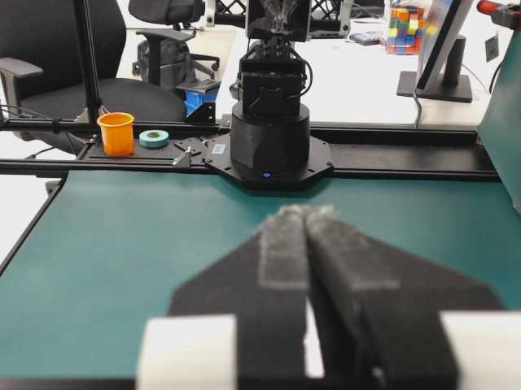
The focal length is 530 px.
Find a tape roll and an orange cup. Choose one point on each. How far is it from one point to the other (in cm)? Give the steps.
Tape roll: pixel (152, 138), depth: about 89.9 cm
Orange cup: pixel (115, 132), depth: about 82.5 cm
Offset in the image plane: about 4.4 cm
Depth offset = 89.9 - 82.5 = 7.4 cm
Distance = sqrt(offset in the image plane^2 + depth offset^2) = sqrt(4.4^2 + 7.4^2) = 8.6 cm
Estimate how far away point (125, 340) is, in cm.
50.8
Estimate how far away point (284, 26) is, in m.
0.645
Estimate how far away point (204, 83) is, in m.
3.008
